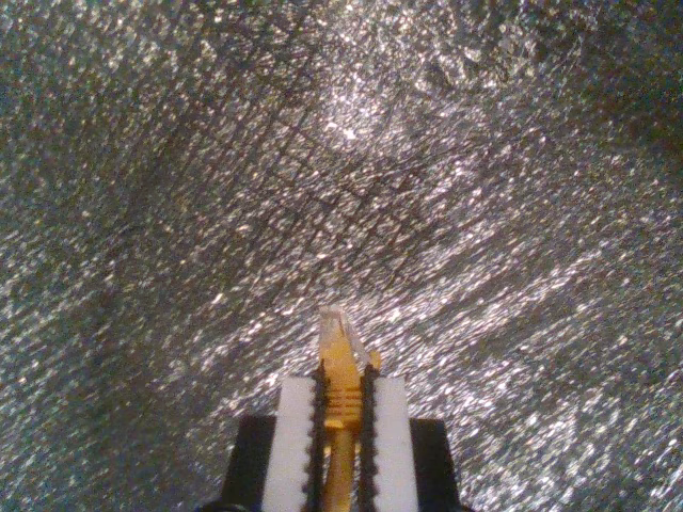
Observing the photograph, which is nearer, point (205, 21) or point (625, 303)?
point (205, 21)

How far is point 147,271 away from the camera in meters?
0.25

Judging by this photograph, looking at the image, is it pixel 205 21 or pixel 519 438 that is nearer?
pixel 205 21

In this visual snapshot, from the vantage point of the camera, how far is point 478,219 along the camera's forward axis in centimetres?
25.5

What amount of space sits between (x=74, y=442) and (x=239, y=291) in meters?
0.09

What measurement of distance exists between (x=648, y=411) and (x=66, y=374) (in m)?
0.24

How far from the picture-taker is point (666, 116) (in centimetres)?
25.0

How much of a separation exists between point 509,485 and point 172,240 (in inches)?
6.80

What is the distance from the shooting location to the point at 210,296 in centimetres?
25.5

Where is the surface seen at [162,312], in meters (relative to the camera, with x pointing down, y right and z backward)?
(0.023, -0.073, -0.255)

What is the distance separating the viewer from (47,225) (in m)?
0.24

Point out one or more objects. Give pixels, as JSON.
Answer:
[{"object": "cable", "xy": [339, 369]}]

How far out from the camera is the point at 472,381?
26.8cm

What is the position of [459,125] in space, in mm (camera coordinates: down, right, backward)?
(-48, 42, -246)

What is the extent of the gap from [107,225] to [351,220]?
9.2cm

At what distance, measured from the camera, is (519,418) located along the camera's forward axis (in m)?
0.27

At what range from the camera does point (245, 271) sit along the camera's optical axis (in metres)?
0.25
